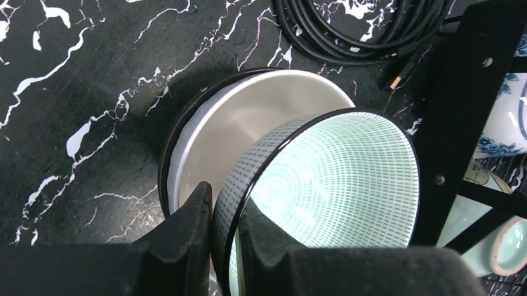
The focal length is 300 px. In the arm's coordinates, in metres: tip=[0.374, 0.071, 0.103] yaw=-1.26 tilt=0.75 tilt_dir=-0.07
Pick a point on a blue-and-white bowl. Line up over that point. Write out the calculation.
Blue-and-white bowl: at (505, 139)
Going straight down, the gripper lands at: (187, 158)
Error right in the image ≈ 0.251 m
Error up in the image ≈ 0.012 m
Image right, in the arm's axes = (cos(yaw), sin(yaw)) = (cos(-1.26), sin(-1.26)) = (0.306, -0.952)
Image up, in the arm's axes = (-sin(yaw), cos(yaw)) = (0.952, 0.306)
Move = error right × image right + error up × image up = 0.251 × (0.306, -0.952) + 0.012 × (0.952, 0.306) = (0.088, -0.235) m
Goal = tip + move = (0.374, 0.071) + (0.088, -0.235) = (0.462, -0.164) m
Length of the move = √(0.088² + (-0.235)²) = 0.251 m
Already lined up (within 0.02 m)? 0.251 ≥ 0.02, so no
